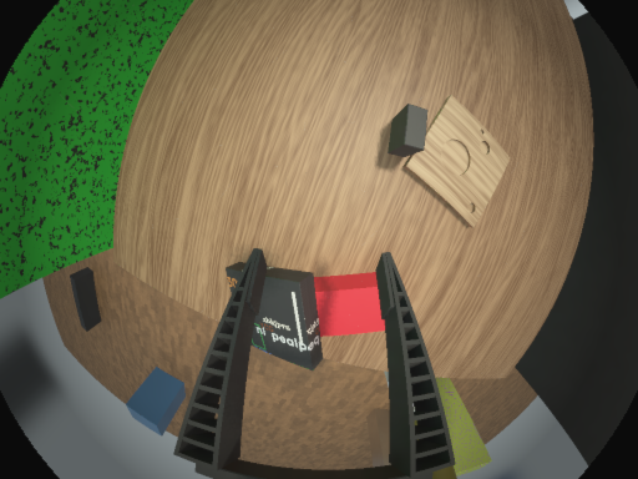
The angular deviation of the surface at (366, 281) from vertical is 1°.
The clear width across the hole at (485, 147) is 1.7 cm.
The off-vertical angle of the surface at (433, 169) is 90°.
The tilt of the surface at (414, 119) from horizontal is 2°.
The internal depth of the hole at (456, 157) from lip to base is 0.4 cm.
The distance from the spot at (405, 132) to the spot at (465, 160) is 10.6 cm.
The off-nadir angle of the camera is 13°.
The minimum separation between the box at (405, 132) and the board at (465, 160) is 0.4 cm.
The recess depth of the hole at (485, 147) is 0.5 cm.
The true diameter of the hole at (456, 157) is 4.2 cm.
